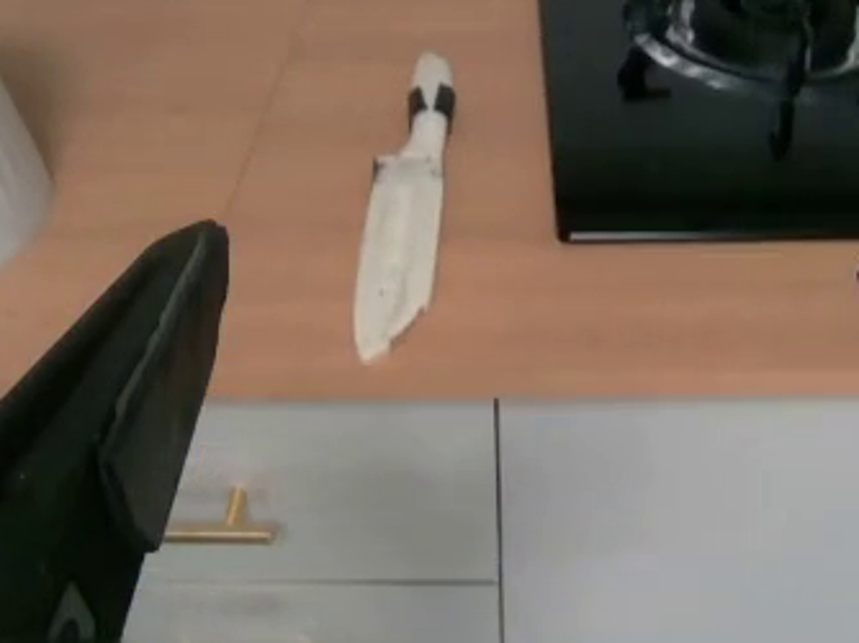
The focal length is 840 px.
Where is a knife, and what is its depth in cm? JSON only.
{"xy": [405, 196], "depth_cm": 48.9}
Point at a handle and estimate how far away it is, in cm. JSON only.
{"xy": [240, 531], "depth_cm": 51.2}
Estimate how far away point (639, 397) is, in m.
0.420
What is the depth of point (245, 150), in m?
0.553
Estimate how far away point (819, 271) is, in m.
0.457
